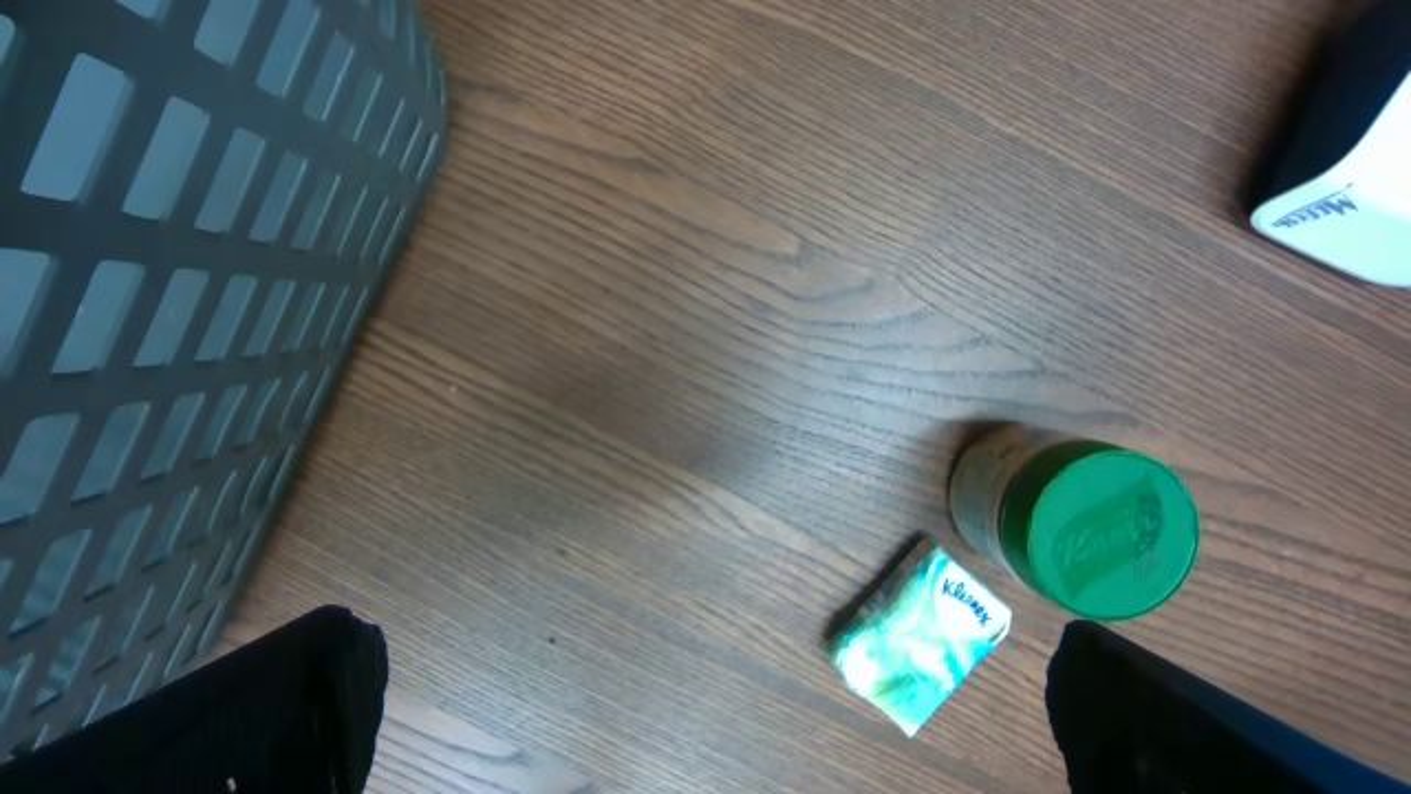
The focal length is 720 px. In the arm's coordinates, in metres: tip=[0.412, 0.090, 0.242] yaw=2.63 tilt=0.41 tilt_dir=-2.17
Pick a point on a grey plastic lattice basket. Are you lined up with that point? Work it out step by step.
Grey plastic lattice basket: pixel (223, 124)
Where the gripper would land: (686, 442)
Error right in the picture ≈ -0.107 m
Error up in the picture ≈ 0.092 m
Picture right, in the arm's axes = (cos(yaw), sin(yaw)) = (cos(2.63), sin(2.63)) = (-0.872, 0.490)
Picture up, in the arm's axes = (-sin(yaw), cos(yaw)) = (-0.490, -0.872)
Move = error right · picture right + error up · picture up = -0.107 · (-0.872, 0.490) + 0.092 · (-0.490, -0.872) = (0.048, -0.133) m
Goal = tip + move = (0.412, 0.090) + (0.048, -0.133) = (0.460, -0.043) m
Distance to move = √(0.048² + (-0.133)²) = 0.141 m
Lined up (within 0.02 m)? 0.141 ≥ 0.02, so no
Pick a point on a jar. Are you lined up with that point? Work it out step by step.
Jar: pixel (1074, 510)
Where the gripper would land: (686, 442)
Error right in the picture ≈ 0.142 m
Error up in the picture ≈ -0.014 m
Picture right, in the arm's axes = (cos(yaw), sin(yaw)) = (cos(2.63), sin(2.63)) = (-0.872, 0.490)
Picture up, in the arm's axes = (-sin(yaw), cos(yaw)) = (-0.490, -0.872)
Move = error right · picture right + error up · picture up = 0.142 · (-0.872, 0.490) + (-0.014) · (-0.490, -0.872) = (-0.117, 0.082) m
Goal = tip + move = (0.412, 0.090) + (-0.117, 0.082) = (0.295, 0.172) m
Distance to move = √((-0.117)² + 0.082²) = 0.143 m
Lined up (within 0.02 m)? 0.143 ≥ 0.02, so no
